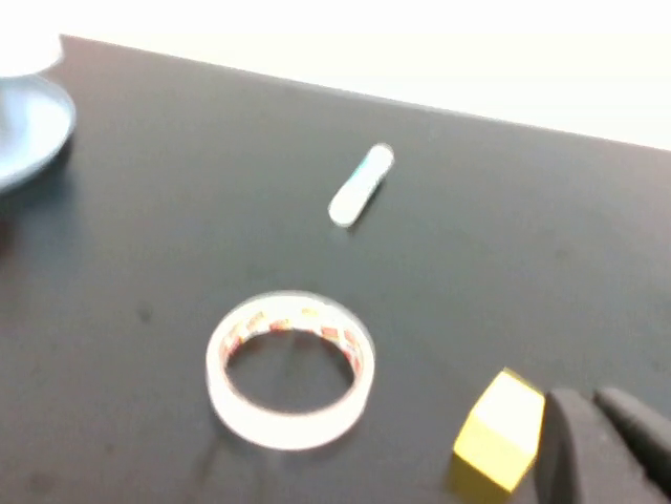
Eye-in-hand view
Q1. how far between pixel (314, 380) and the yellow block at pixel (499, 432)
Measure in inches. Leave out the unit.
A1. 4.1

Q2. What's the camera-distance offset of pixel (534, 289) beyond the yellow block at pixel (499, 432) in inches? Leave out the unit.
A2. 5.3

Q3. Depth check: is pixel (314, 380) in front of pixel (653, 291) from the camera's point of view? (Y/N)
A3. Y.

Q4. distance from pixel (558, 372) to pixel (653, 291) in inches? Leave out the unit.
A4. 5.0

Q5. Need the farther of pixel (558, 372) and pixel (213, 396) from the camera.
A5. pixel (558, 372)

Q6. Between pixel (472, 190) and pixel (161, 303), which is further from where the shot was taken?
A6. pixel (472, 190)

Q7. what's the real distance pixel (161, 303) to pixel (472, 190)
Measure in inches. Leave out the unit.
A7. 10.9

